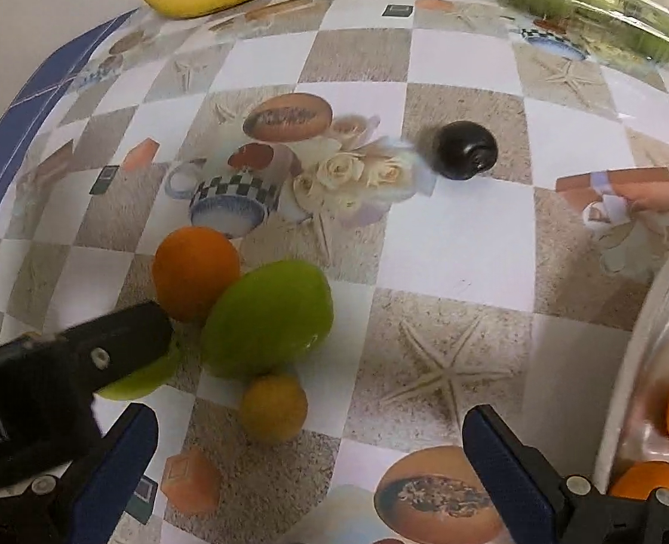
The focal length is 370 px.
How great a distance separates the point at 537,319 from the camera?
129 millimetres

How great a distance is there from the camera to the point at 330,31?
0.221 metres

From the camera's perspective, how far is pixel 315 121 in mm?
189

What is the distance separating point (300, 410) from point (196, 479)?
6.1cm

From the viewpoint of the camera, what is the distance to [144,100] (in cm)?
24.0

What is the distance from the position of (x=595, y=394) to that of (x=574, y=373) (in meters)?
0.013

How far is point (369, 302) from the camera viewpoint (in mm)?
146

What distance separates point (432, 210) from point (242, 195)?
0.092 meters

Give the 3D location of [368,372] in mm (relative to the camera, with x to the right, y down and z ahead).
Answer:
(13, 38, 135)

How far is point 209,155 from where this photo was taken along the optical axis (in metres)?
0.196

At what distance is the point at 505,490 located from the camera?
0.074 m

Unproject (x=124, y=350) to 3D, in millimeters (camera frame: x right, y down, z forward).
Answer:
(-56, 20, 85)

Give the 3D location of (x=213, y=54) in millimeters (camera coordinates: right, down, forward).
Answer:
(-91, -174, 242)

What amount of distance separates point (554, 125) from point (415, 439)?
0.556 feet

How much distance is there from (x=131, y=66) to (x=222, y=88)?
152mm

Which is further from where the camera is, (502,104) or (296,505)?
(502,104)

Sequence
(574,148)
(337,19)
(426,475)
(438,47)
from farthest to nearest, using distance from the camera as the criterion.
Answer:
(337,19)
(438,47)
(574,148)
(426,475)

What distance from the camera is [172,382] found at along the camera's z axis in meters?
0.148

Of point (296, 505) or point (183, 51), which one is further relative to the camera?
point (183, 51)

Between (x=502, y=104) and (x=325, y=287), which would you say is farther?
(x=502, y=104)

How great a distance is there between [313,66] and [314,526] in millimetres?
247

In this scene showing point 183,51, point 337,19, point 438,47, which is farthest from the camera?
point 183,51

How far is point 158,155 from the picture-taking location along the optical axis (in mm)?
208
